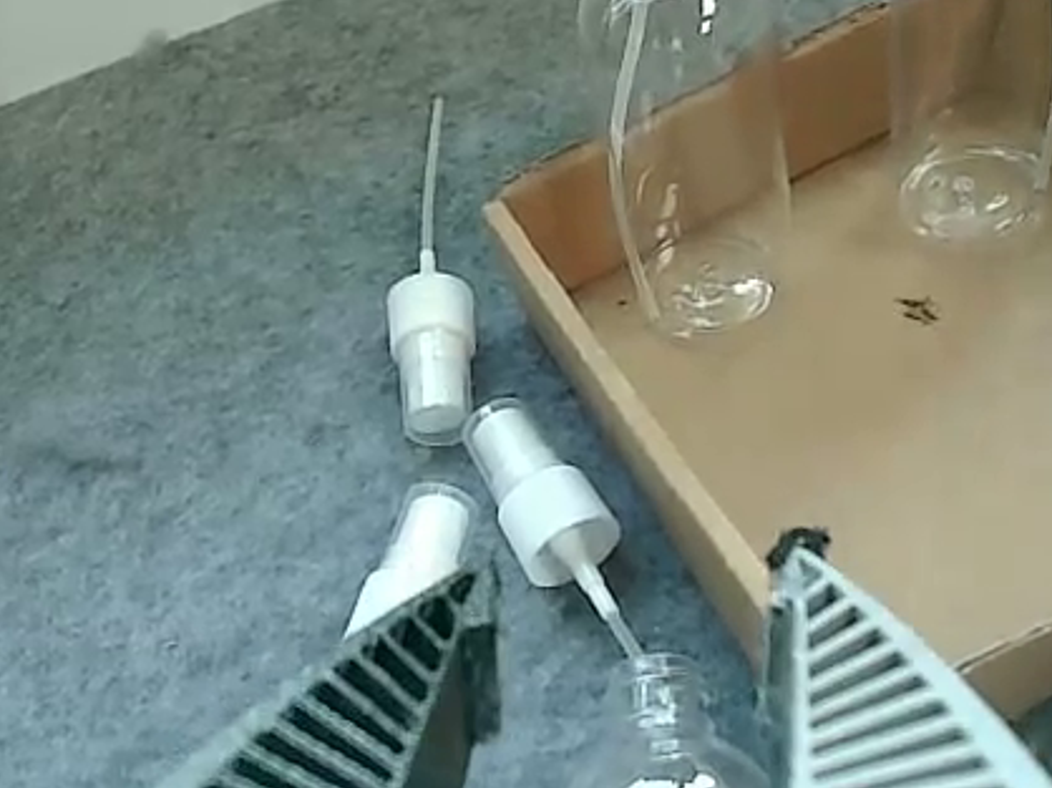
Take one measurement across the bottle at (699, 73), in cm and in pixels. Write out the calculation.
Actual size: about 3.7 cm
Opposite edges: (595, 85), (775, 66)
Size in the image = sqrt((775 - 595)^2 + (85 - 66)^2) = 181 px
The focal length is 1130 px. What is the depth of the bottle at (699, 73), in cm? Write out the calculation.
Depth = focal length * actual size / size in the image = 1130 * 3.7 / 181 = 23.1 cm
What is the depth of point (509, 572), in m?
0.258
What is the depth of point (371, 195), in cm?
34.7
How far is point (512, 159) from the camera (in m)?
0.342
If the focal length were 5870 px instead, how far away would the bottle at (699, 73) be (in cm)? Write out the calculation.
Depth = focal length * actual size / size in the image = 5870 * 3.7 / 181 = 120.0 cm
